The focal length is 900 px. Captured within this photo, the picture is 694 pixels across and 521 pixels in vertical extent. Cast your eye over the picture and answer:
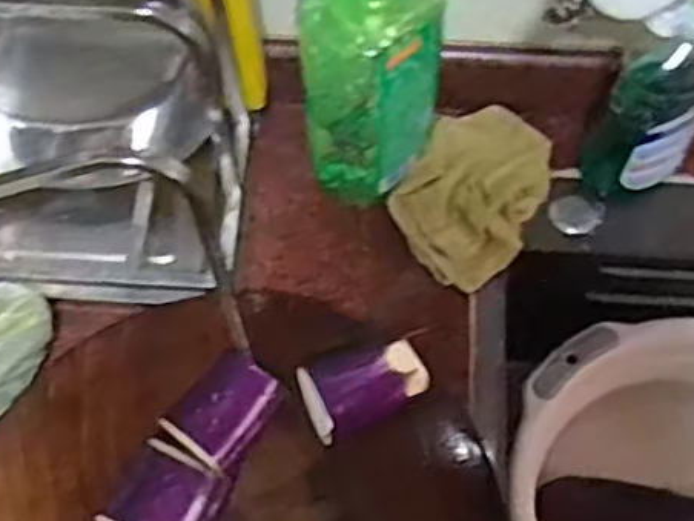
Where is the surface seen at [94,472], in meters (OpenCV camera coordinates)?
(-0.162, 0.136, 0.569)

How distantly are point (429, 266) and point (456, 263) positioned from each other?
0.020 metres

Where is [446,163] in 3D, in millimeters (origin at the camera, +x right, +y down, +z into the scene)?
(76, -74, 707)

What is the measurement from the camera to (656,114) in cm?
62.8

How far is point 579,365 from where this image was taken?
0.731m

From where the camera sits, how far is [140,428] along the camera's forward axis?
586 millimetres

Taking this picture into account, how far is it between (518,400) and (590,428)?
141 mm

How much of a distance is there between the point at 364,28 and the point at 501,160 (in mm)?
186

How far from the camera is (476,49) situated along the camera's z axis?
26.64 inches

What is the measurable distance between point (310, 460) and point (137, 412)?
120 millimetres

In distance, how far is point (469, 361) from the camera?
652mm

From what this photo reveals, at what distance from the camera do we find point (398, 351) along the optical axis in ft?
1.860

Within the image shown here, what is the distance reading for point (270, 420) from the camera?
58.0 cm

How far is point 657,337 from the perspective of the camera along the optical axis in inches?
28.70

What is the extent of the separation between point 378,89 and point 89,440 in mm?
292

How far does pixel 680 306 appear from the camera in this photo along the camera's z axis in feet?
2.351

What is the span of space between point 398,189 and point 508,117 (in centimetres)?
10.8

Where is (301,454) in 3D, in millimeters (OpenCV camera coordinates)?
(-29, 126, 579)
